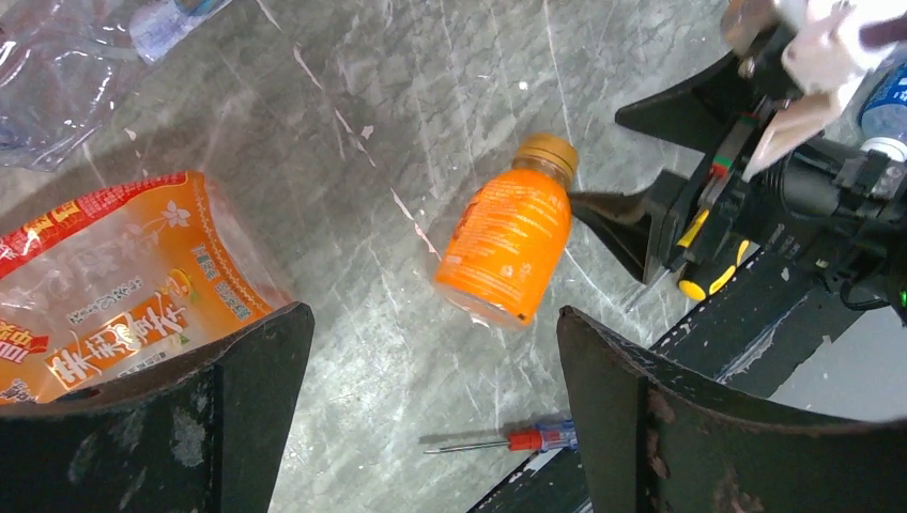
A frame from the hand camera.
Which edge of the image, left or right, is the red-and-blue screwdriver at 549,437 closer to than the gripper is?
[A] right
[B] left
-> [A] right
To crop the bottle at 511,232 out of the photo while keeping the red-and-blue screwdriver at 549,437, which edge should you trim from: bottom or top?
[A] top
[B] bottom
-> [A] top
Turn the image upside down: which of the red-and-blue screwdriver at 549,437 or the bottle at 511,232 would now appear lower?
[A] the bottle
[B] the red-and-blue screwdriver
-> [A] the bottle
